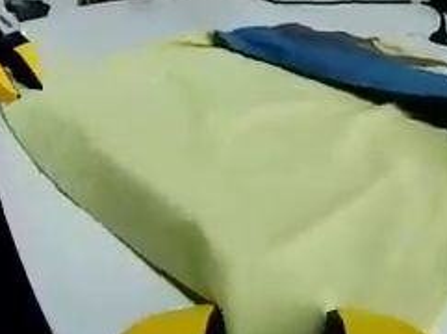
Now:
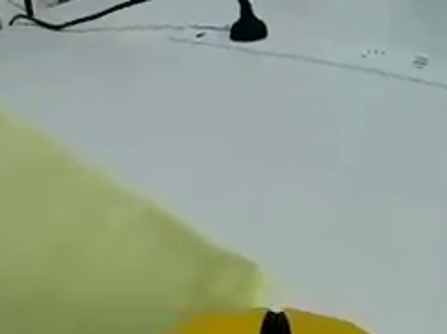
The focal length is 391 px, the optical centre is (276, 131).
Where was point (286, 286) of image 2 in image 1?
out of view
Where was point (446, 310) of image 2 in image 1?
out of view
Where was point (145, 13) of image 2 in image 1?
[352, 14]
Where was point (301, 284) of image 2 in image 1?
out of view
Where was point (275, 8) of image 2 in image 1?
hidden
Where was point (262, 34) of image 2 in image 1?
out of view
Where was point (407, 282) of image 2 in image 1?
out of view
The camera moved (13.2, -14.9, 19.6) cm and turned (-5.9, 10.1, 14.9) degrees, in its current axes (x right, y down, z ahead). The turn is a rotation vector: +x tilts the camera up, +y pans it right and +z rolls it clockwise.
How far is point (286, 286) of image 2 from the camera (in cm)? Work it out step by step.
Same point in image 1: out of view, so can't triangulate
Estimated depth ~ 14.2 cm
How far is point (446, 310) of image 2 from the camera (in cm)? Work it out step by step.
Same point in image 1: out of view, so can't triangulate
Estimated depth ~ 12.5 cm
